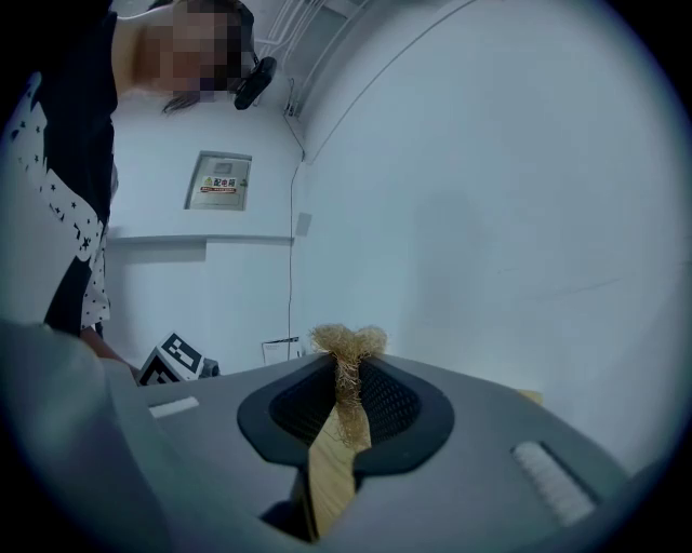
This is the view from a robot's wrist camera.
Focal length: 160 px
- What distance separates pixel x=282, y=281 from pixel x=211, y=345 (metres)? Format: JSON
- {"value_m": 0.696}
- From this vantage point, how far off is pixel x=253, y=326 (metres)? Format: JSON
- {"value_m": 1.047}
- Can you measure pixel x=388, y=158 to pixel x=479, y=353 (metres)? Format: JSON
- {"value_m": 0.730}
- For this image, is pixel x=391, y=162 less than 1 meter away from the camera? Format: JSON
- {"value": true}
